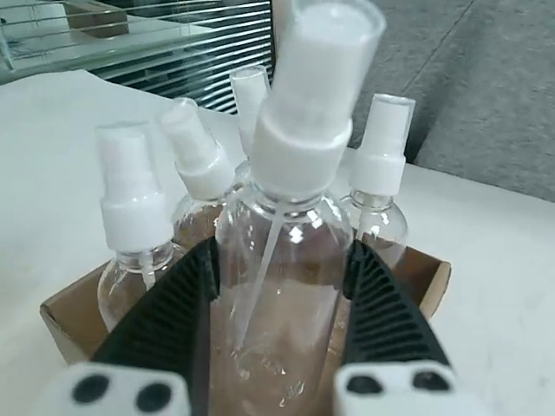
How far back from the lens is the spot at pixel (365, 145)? The spot at pixel (365, 145) sits about 16.3 cm away.
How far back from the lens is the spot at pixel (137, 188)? The spot at pixel (137, 188) sits about 12.5 cm away.
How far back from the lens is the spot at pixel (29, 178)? The spot at pixel (29, 178) sits about 38.4 cm away.
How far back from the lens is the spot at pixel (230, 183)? The spot at pixel (230, 183) sits about 17.6 cm away.
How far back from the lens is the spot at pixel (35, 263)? The spot at pixel (35, 263) sits about 28.7 cm away.
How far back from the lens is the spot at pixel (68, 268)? The spot at pixel (68, 268) sits about 28.4 cm away.
